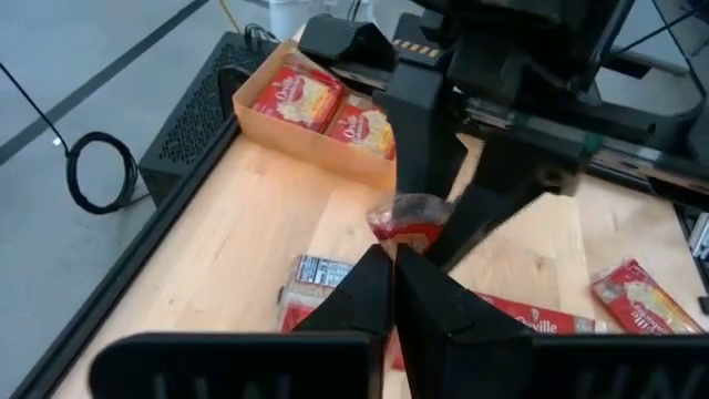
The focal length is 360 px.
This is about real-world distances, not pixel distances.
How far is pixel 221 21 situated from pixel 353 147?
6.914 ft

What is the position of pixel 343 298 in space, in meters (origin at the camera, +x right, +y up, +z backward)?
(-0.003, -0.019, -0.071)

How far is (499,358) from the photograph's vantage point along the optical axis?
0.042 meters

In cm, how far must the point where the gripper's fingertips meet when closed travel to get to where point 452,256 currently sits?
4.0

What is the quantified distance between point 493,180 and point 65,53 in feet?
7.491

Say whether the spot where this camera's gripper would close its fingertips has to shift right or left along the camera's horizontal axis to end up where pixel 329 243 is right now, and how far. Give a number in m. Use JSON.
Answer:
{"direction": "left", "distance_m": 0.045}

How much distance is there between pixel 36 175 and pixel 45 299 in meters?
0.522

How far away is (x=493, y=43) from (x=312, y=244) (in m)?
0.351

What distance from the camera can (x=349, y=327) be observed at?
0.198 feet

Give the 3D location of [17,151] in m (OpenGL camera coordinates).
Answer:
(-1.313, 0.199, -1.370)

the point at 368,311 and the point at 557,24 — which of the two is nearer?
the point at 368,311

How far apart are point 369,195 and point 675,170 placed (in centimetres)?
40.0

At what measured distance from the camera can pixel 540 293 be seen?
1.511 feet

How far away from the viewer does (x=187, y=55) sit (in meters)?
1.880

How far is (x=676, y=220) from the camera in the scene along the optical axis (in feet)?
1.948

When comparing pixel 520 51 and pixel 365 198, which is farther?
pixel 365 198

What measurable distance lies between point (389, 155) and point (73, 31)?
7.041 ft

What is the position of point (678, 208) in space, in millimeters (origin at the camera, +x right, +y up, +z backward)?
(551, -10, -609)

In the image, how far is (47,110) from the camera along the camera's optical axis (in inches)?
59.30

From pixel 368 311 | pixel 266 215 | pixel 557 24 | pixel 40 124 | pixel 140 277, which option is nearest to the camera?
pixel 368 311

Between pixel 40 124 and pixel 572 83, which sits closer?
pixel 572 83

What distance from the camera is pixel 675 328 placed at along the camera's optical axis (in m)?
0.454

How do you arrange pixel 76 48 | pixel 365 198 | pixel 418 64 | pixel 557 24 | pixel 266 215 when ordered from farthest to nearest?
pixel 76 48
pixel 365 198
pixel 266 215
pixel 418 64
pixel 557 24

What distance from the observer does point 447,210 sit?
0.136 metres

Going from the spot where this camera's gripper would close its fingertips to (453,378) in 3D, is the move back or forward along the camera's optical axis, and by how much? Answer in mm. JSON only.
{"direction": "back", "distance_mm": 53}

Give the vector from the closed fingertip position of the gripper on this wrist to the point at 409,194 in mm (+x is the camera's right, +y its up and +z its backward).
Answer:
(9, 22, -25)

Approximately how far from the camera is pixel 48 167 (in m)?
1.353
